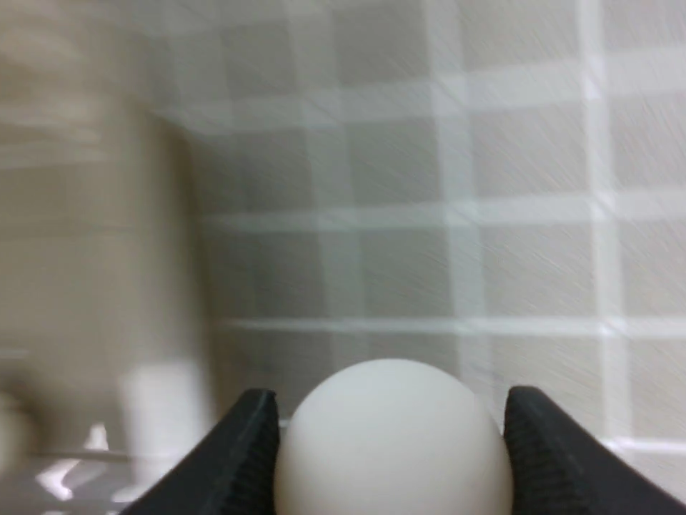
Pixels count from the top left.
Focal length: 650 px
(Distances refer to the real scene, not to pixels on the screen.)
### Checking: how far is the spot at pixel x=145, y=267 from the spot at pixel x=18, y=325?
Around 7.8 centimetres.

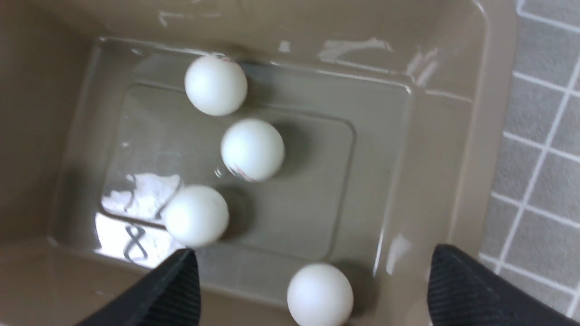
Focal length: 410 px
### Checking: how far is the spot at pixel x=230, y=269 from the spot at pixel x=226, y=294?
Around 1.7 centimetres.

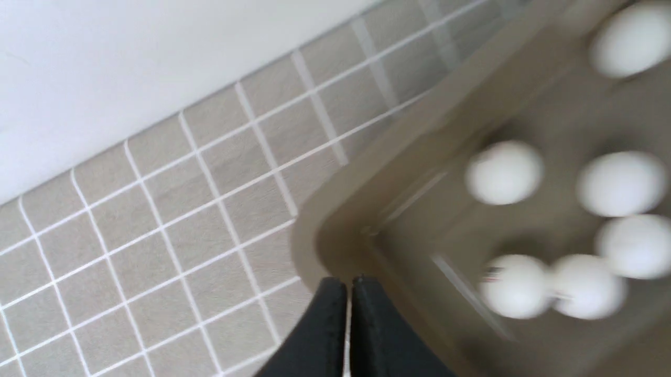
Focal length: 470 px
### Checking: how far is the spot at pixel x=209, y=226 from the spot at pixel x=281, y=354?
Around 29.6 centimetres.

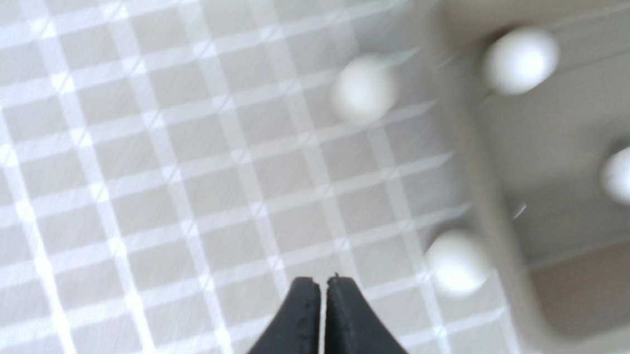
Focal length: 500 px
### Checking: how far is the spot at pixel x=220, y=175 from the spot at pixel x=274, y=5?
Around 11.9 centimetres.

